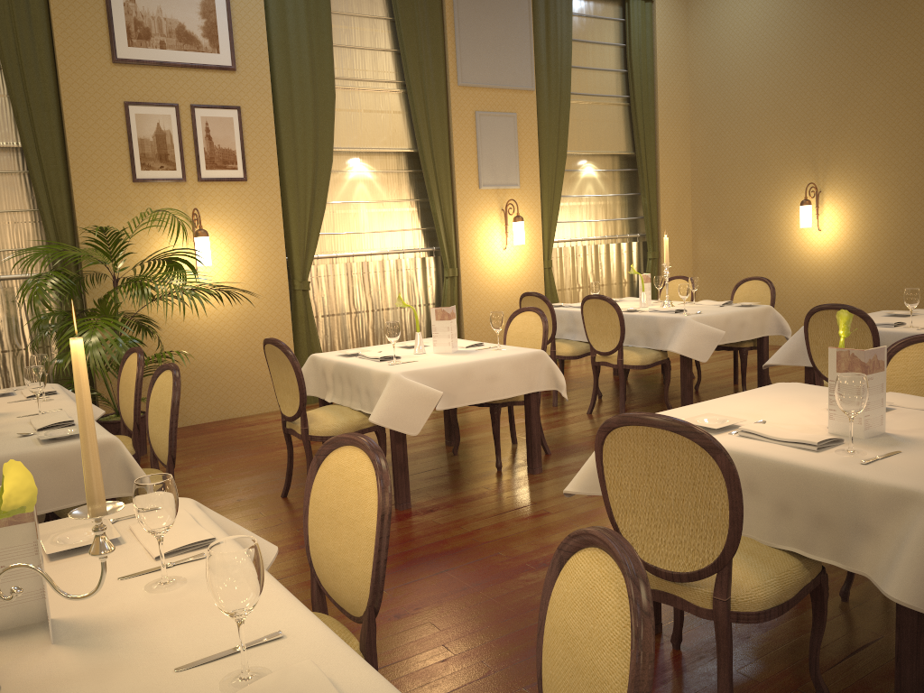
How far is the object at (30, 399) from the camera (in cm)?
398.1
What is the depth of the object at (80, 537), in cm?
192.5
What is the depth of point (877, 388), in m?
2.418
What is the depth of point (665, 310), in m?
6.304
